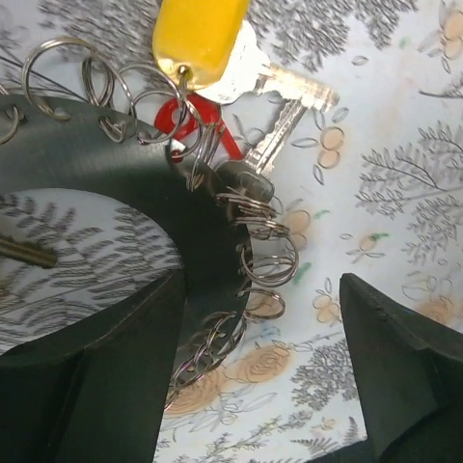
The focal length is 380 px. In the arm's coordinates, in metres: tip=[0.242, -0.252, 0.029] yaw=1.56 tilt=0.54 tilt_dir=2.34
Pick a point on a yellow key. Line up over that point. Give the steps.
Yellow key: at (196, 31)
Spot straight below the gripper: (252, 268)
Gap right in the image ≈ -0.019 m
Gap up in the image ≈ 0.087 m
Image right, in the arm's axes = (cos(yaw), sin(yaw)) = (cos(1.56), sin(1.56)) = (0.011, 1.000)
Image up, in the arm's axes = (-sin(yaw), cos(yaw)) = (-1.000, 0.011)
Move = gap right · image right + gap up · image up = -0.019 · (0.011, 1.000) + 0.087 · (-1.000, 0.011) = (-0.087, -0.018) m
Goal = tip + move = (0.242, -0.252) + (-0.087, -0.018) = (0.155, -0.270) m
Length of the move = √((-0.087)² + (-0.018)²) = 0.089 m
Lined up before moving (within 0.02 m)? 0.089 ≥ 0.02, so no
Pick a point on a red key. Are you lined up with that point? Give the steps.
Red key: at (208, 110)
Spot straight below the gripper: (252, 268)
Gap right in the image ≈ -0.014 m
Gap up in the image ≈ 0.065 m
Image right, in the arm's axes = (cos(yaw), sin(yaw)) = (cos(1.56), sin(1.56)) = (0.011, 1.000)
Image up, in the arm's axes = (-sin(yaw), cos(yaw)) = (-1.000, 0.011)
Move = gap right · image right + gap up · image up = -0.014 · (0.011, 1.000) + 0.065 · (-1.000, 0.011) = (-0.065, -0.013) m
Goal = tip + move = (0.242, -0.252) + (-0.065, -0.013) = (0.177, -0.265) m
Length of the move = √((-0.065)² + (-0.013)²) = 0.066 m
Lined up (within 0.02 m)? 0.066 ≥ 0.02, so no
